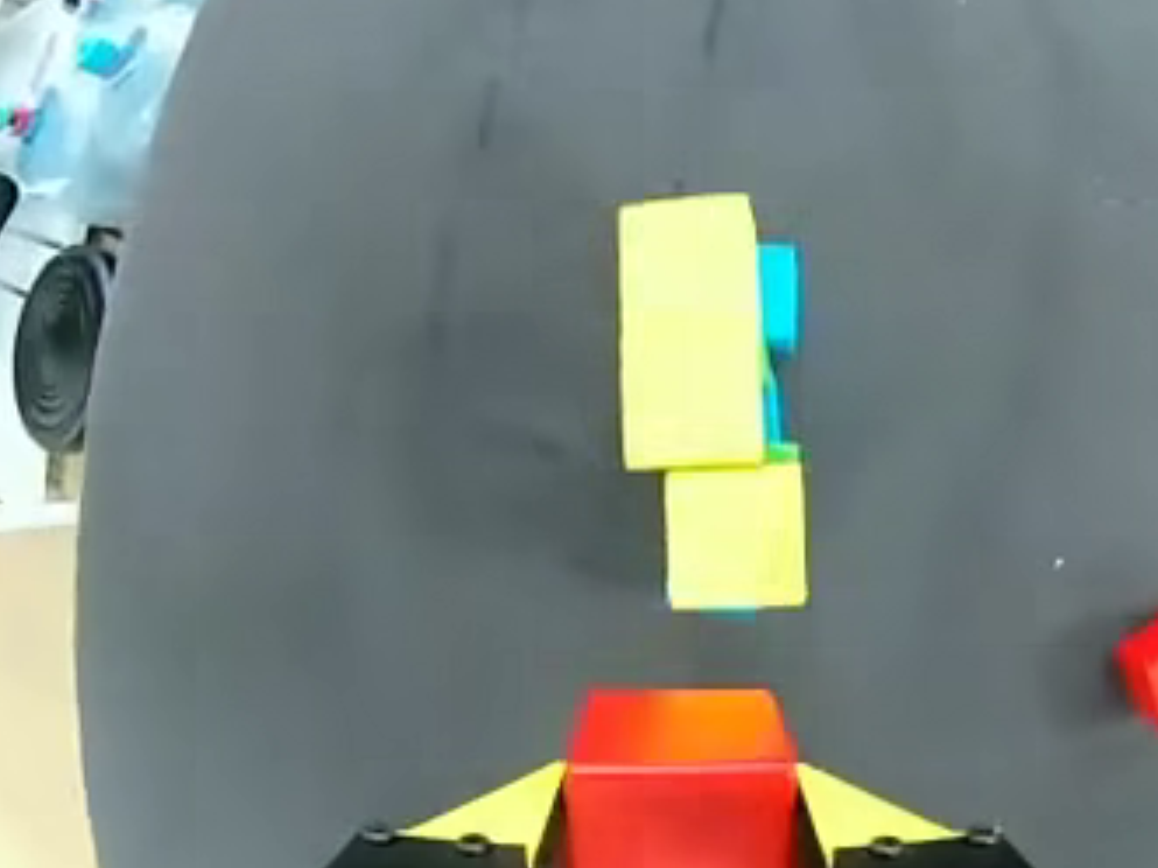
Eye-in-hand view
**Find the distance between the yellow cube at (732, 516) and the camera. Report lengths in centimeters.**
16.0 cm.

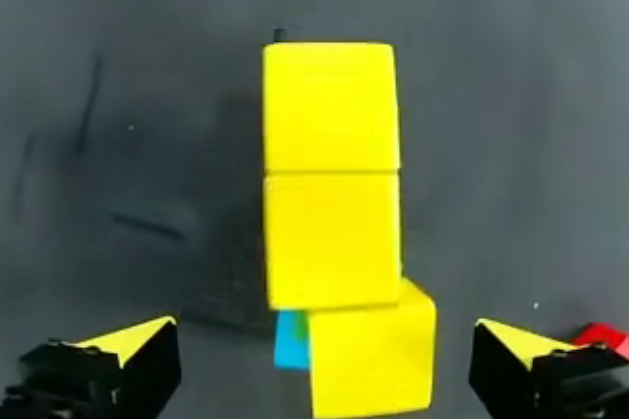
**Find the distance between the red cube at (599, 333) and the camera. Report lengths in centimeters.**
17.9 cm.

